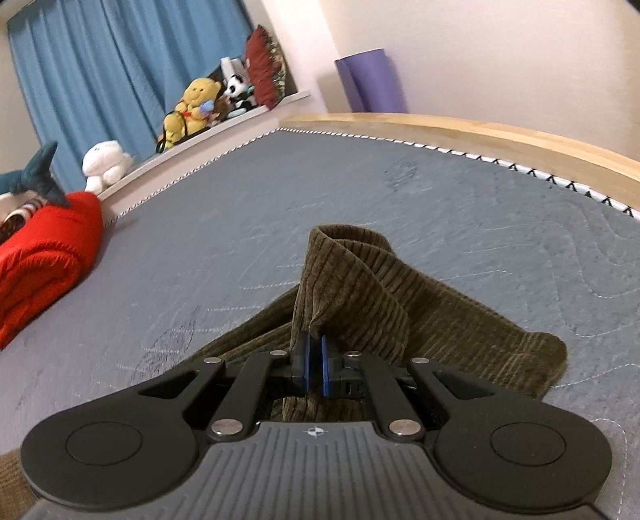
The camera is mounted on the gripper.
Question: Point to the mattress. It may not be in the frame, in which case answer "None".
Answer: (x=440, y=200)

